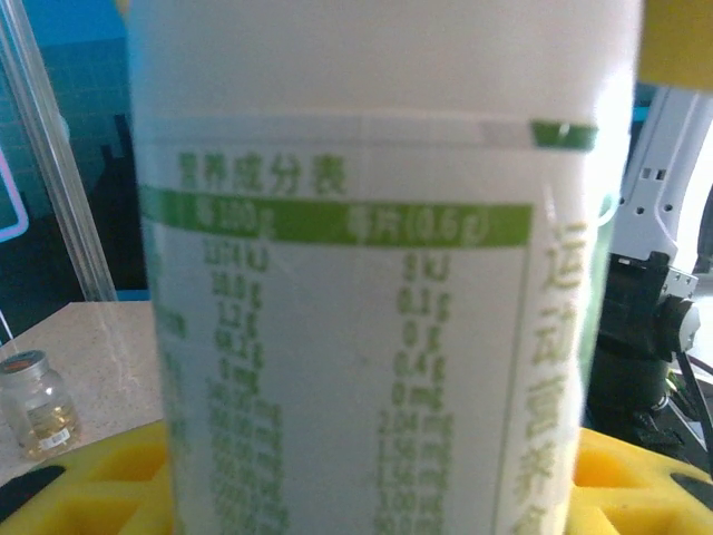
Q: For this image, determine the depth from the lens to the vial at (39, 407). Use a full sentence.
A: Relative to the camera, the vial at (39, 407) sits at a depth of 0.390 meters.
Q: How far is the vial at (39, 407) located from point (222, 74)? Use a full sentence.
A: The segment joining the vial at (39, 407) and point (222, 74) has a length of 0.467 meters.
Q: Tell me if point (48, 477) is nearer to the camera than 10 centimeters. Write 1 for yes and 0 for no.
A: 1
